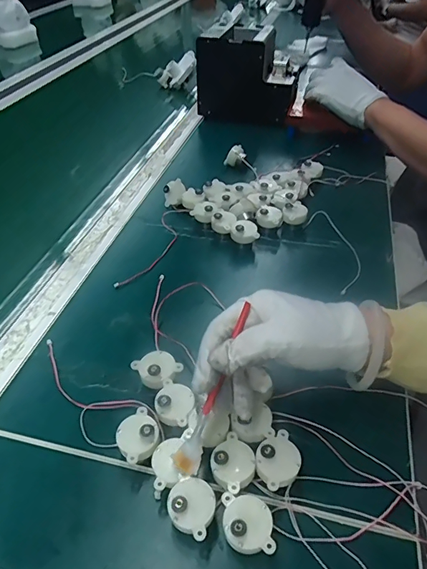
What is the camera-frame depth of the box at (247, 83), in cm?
82.4
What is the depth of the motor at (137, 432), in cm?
33.1
